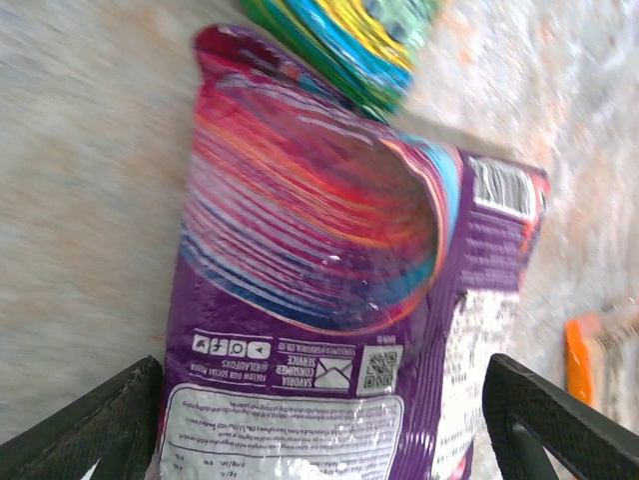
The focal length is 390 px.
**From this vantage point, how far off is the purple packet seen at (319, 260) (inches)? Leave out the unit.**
3.3

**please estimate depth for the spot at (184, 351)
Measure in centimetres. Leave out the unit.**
7.8

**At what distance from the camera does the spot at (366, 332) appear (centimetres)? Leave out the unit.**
9.1

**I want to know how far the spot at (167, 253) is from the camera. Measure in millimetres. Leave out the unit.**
95

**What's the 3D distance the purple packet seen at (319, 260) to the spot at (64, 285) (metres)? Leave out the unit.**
0.056

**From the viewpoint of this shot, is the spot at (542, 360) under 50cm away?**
yes

